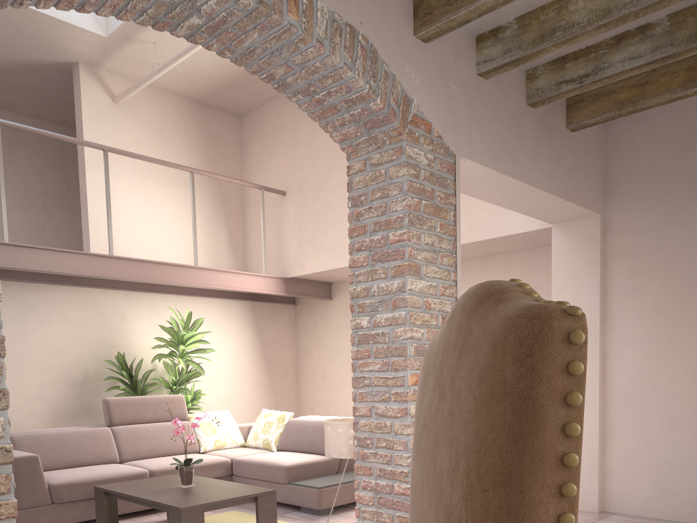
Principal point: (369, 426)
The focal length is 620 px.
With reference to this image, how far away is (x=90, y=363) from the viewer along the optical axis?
623 centimetres

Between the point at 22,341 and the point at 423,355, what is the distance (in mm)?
4433

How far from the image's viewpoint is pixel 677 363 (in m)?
4.35

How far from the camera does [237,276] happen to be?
6633mm

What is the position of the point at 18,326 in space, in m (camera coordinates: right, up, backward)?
(-3.27, 0.93, -5.74)

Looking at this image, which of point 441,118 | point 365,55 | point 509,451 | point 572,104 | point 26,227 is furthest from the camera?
point 26,227

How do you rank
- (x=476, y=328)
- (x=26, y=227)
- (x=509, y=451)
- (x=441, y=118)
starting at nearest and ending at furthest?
(x=509, y=451), (x=476, y=328), (x=441, y=118), (x=26, y=227)

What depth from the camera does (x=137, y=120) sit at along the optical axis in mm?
6587

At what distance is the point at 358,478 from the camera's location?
3328mm

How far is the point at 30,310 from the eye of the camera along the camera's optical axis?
581cm

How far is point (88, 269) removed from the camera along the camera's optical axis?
549 centimetres

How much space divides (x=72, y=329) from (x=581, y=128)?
192 inches

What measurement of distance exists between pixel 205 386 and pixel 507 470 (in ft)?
22.6

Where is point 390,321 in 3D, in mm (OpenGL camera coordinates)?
(105, 525, -3079)

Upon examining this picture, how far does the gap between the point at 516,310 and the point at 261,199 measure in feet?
22.0

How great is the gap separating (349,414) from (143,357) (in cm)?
250

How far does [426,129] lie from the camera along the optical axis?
304 centimetres

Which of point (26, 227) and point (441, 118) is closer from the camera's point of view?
point (441, 118)

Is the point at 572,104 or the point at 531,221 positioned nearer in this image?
the point at 572,104

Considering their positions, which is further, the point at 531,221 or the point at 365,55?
the point at 531,221

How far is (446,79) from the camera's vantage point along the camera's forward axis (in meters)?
3.14

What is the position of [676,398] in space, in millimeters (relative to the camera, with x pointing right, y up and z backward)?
(2174, 196, -4372)

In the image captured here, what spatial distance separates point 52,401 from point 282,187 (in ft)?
11.2
